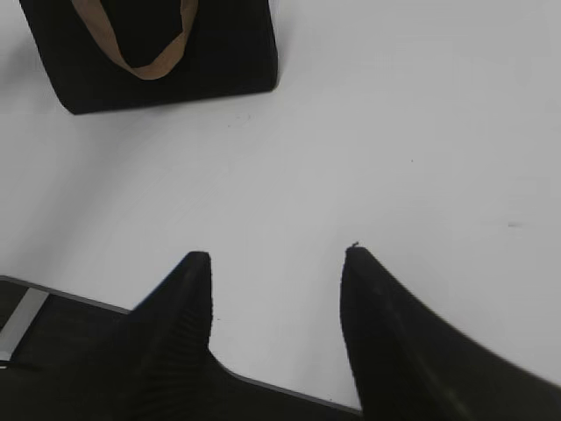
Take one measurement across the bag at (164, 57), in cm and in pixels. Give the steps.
Physical size ≈ 23.0 cm
Edge pixels: (40, 57), (277, 57)
Size in the image = 277 − 40 = 237 px
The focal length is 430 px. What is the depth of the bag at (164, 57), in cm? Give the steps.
Depth = focal length × physical size ÷ size in the image = 430 × 23.0 ÷ 237 = 41.7 cm
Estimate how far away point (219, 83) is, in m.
0.42
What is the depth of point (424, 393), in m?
0.06
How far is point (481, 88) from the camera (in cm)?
38.2
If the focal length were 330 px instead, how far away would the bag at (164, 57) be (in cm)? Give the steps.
Depth = focal length × physical size ÷ size in the image = 330 × 23.0 ÷ 237 = 32.0 cm
